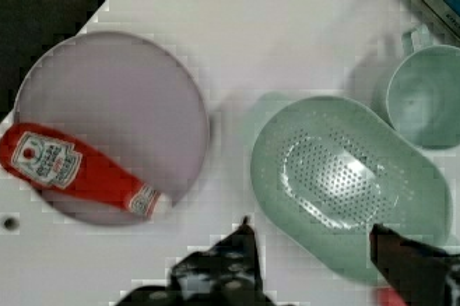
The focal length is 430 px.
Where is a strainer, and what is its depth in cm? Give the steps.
Location: (350, 182)
Edge pixels: (302, 245), (396, 134)
Size in pixels = √((396 − 302)² + (245 − 134)²) = 145 px
Real size ≈ 17.1 cm
Distance from the camera = focal length × real size / size in pixels = 430 × 17.1 / 145 = 50.7 cm
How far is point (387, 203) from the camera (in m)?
0.525
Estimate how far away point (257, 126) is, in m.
0.576
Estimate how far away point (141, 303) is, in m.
0.100
